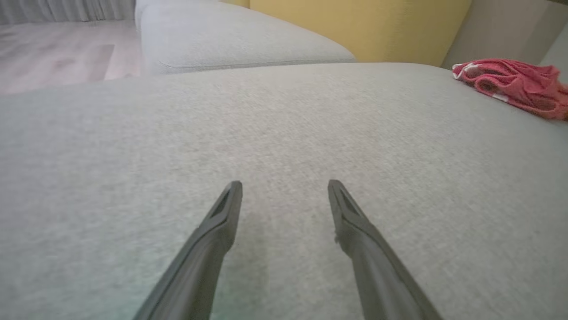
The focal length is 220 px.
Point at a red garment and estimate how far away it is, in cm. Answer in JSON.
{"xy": [523, 83], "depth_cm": 28.2}
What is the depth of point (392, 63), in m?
0.427
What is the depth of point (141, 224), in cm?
9.9
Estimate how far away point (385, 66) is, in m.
0.397
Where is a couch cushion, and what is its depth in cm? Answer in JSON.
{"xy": [204, 34], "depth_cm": 52.3}
